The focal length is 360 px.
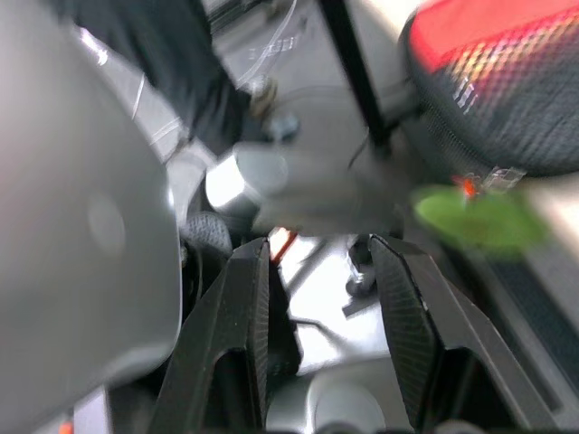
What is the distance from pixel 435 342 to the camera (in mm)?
63

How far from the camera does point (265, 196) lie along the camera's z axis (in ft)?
1.124

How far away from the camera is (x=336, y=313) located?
0.987 m

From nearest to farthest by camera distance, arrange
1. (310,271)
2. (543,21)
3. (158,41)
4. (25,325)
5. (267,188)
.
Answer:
(25,325)
(543,21)
(267,188)
(158,41)
(310,271)

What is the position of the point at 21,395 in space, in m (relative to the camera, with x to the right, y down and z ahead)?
(-0.092, 0.062, 0.121)

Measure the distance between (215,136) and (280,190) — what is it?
60.7cm

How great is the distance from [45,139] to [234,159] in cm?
20.1

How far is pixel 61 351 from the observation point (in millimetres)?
130

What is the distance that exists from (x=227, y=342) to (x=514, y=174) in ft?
0.570

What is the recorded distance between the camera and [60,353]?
0.130 meters

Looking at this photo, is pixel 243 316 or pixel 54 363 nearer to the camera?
pixel 243 316

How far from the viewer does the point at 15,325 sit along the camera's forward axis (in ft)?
0.391

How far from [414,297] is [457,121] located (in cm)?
15.2

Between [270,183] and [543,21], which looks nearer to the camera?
[543,21]

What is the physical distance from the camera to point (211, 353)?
0.062 m

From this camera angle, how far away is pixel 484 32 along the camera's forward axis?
0.633ft

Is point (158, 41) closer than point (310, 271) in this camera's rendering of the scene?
Yes

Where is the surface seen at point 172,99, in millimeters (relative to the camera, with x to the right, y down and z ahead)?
(-255, -266, 797)

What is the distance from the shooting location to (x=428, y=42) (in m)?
0.205

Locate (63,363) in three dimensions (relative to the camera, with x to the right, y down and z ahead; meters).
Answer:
(-0.083, 0.055, 0.131)

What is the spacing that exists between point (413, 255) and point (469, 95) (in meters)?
0.142

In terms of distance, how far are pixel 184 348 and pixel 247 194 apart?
27.0 cm

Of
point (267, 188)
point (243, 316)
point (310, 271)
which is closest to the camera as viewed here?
point (243, 316)
